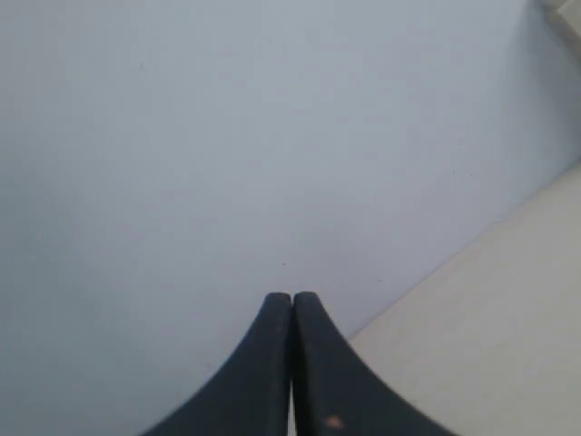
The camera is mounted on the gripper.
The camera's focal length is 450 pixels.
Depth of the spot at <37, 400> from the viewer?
30 inches
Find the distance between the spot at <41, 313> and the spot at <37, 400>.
6 inches
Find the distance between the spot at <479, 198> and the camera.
25 inches
